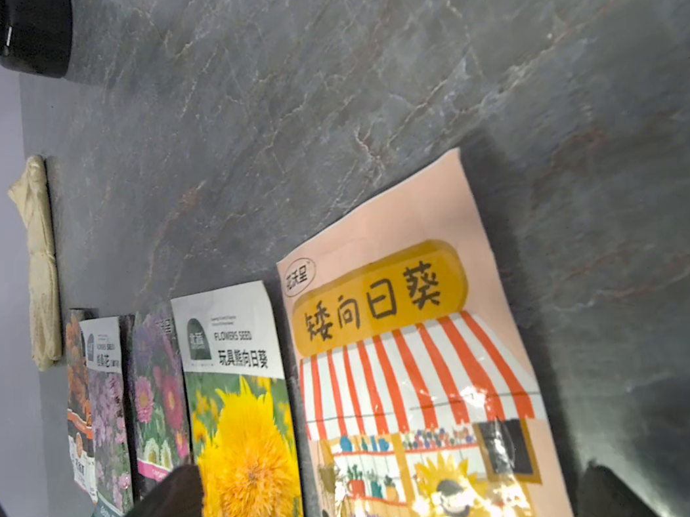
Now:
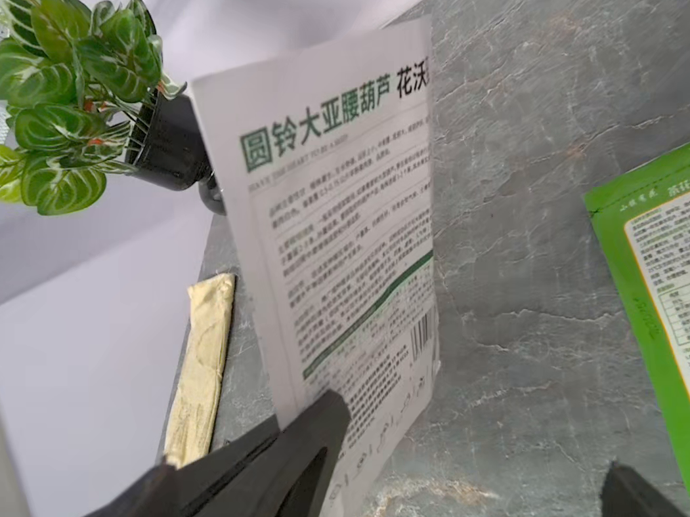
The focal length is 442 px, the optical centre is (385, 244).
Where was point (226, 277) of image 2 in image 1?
[33, 160]
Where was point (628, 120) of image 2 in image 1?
out of view
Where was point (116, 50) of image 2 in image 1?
out of view
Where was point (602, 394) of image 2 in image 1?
[242, 20]
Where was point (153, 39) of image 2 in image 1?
out of view
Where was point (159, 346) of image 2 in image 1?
[9, 268]
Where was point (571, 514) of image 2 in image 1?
[241, 148]
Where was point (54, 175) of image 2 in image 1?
out of view
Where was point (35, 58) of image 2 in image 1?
out of view
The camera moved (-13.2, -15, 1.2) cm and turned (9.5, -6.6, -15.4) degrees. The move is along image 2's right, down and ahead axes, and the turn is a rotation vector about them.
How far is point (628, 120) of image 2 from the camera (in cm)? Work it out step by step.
In image 1: out of view, so can't triangulate
Depth by eye ~ 25.7 cm
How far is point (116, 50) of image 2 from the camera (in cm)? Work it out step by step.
In image 1: out of view, so can't triangulate
Depth by eye ~ 33.9 cm
